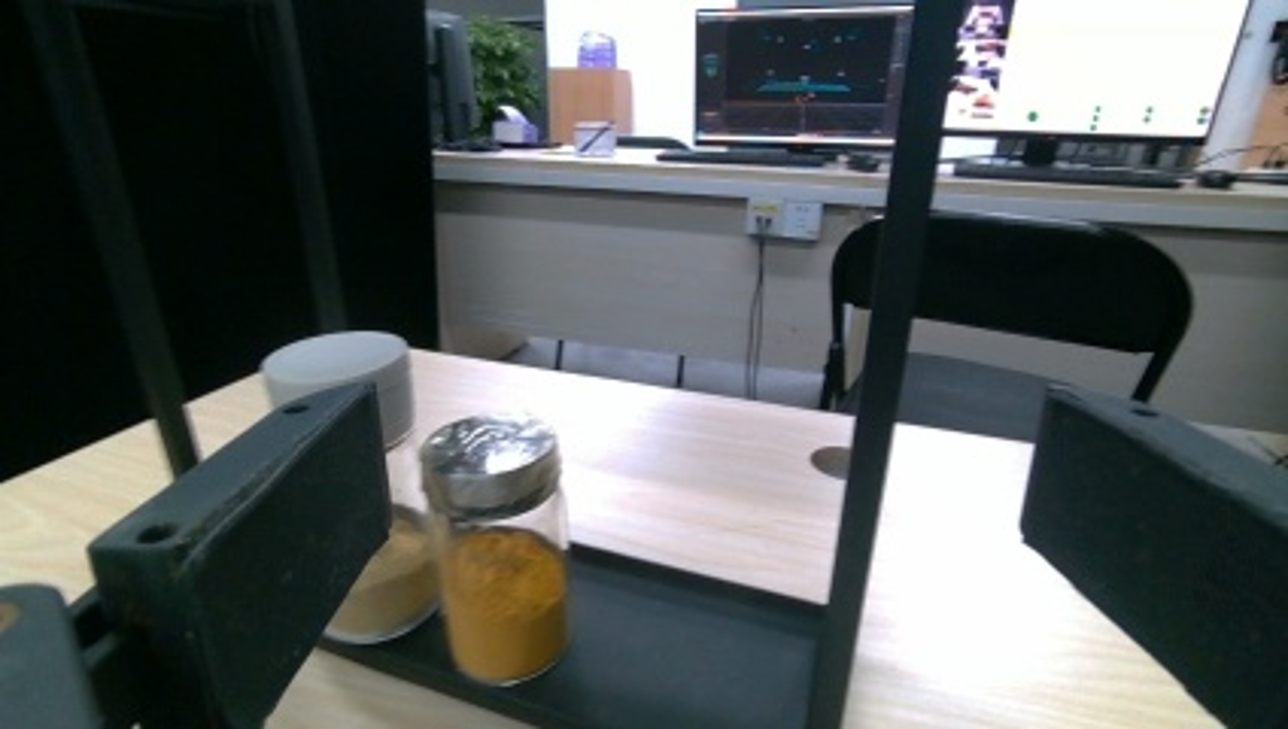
If the wrist camera rolled 180 degrees about its lens axis, on which side of the white-lidded jar at (293, 375) would the silver-lidded jar at (490, 457) appear, right or left?
left
If this photo were mirrored left-to-right, would the silver-lidded jar at (490, 457) then appear to the left of the white-lidded jar at (293, 375)?
yes
